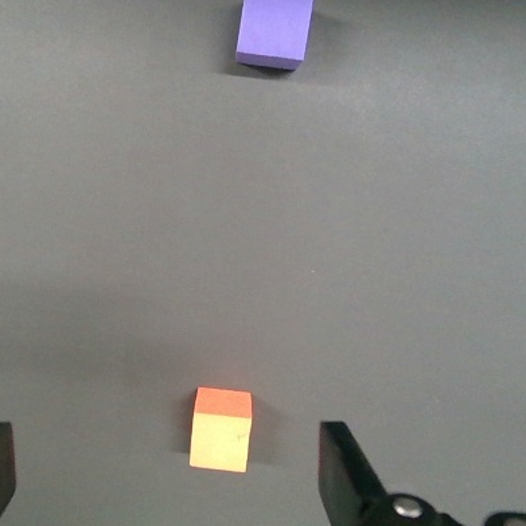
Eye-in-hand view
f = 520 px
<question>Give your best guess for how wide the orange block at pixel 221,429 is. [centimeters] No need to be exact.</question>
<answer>~6 cm.</answer>
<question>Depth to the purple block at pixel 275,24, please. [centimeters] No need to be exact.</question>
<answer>~46 cm.</answer>
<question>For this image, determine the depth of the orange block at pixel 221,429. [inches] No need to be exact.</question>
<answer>~21 in.</answer>
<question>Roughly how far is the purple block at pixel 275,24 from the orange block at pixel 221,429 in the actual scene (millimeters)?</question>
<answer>~400 mm.</answer>
